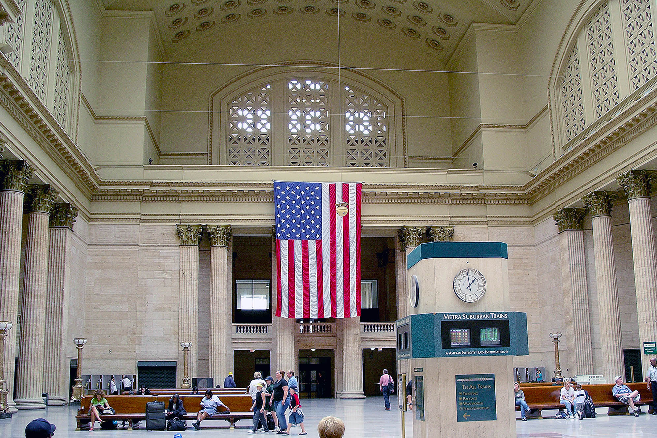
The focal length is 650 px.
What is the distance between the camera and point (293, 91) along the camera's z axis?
33.3m

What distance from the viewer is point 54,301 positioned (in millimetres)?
23922

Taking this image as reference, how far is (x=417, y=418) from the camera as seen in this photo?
33.9ft

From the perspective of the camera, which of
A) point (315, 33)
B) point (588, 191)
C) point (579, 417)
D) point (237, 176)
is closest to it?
point (579, 417)

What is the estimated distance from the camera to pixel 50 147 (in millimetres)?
21891

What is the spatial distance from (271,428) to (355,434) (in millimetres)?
2295

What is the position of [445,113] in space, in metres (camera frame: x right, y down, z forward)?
(6.23, -5.58, 34.22)

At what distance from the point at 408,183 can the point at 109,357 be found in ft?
48.0

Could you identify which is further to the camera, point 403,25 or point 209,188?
point 403,25

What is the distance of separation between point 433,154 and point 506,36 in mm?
6729

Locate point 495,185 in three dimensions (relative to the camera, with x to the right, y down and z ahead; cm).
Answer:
(749, -152, 2888)

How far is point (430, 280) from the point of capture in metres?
10.2

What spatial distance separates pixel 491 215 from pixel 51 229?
1836 centimetres

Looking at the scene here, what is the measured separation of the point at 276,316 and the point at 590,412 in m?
14.8

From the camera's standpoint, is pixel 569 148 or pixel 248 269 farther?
pixel 248 269

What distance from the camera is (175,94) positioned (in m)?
32.8

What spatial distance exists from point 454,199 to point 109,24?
17.4 m

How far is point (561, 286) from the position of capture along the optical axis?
1036 inches

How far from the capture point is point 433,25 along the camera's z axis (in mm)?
32375

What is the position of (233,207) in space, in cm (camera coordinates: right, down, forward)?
(-416, -49, 2833)

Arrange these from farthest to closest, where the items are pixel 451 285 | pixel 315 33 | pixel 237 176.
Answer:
1. pixel 315 33
2. pixel 237 176
3. pixel 451 285

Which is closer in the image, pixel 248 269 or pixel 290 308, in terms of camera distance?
pixel 290 308

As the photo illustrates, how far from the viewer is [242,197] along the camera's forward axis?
92.8 feet
